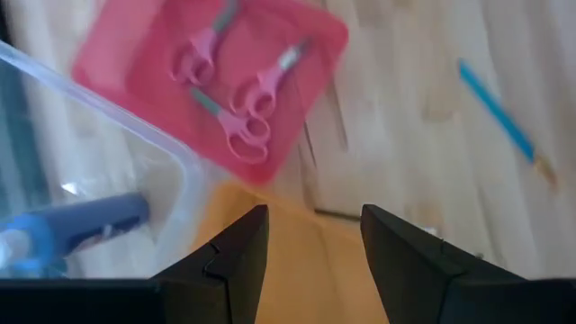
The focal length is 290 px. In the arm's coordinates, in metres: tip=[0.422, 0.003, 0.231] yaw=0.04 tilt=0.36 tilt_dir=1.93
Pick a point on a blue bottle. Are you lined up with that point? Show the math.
Blue bottle: pixel (81, 220)
Going straight down, the gripper lands at: (323, 178)
Gap right in the picture: about -0.227 m
Gap up in the picture: about -0.036 m
Picture right, in the arm's axes = (cos(yaw), sin(yaw)) = (cos(0.04), sin(0.04)) = (0.999, 0.040)
Picture up, in the arm's axes = (-sin(yaw), cos(yaw)) = (-0.040, 0.999)
Move = gap right * picture right + gap up * picture up = -0.227 * (0.999, 0.040) + (-0.036) * (-0.040, 0.999) = (-0.225, -0.045) m
New position = tip + move = (0.422, 0.003) + (-0.225, -0.045) = (0.197, -0.042) m
Length of the move = sqrt((-0.225)^2 + (-0.045)^2) = 0.229 m
Lined up (within 0.02 m)? 0.229 >= 0.02, so no
